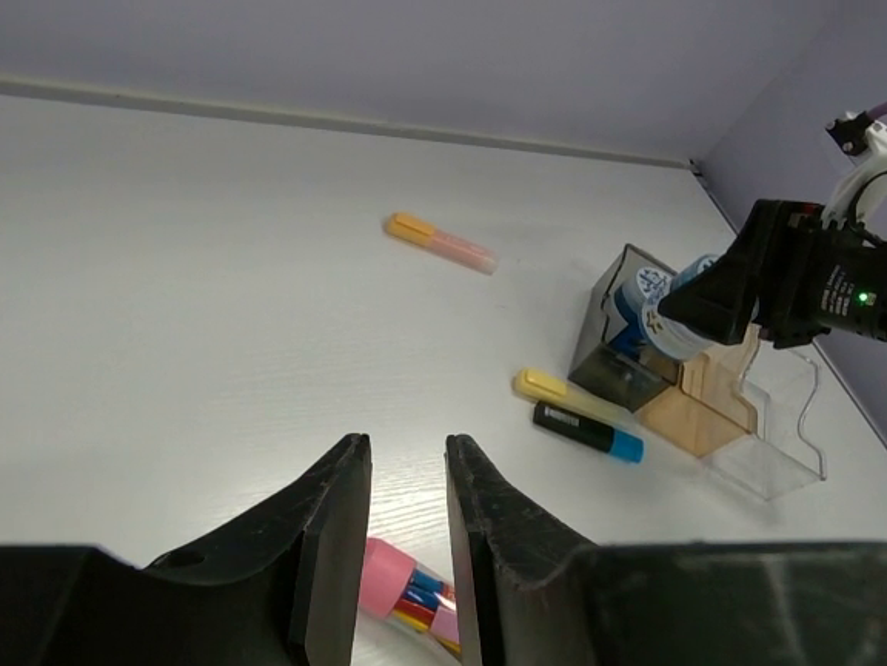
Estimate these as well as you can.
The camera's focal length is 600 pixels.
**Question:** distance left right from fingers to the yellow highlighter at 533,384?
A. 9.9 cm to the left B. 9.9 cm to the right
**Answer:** B

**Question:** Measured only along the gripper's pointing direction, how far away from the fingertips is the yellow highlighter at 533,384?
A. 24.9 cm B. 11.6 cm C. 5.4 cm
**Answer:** A

